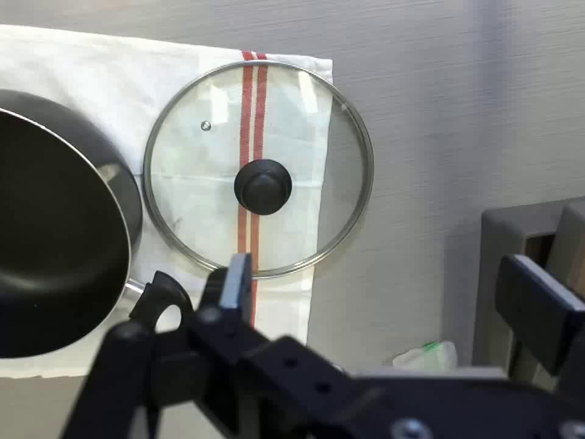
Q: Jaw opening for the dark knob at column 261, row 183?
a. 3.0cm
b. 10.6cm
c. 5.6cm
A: c
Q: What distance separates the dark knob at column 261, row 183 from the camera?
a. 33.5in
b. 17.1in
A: b
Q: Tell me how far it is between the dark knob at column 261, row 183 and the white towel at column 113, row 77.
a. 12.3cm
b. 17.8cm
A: b
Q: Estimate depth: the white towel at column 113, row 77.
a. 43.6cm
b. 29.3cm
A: a
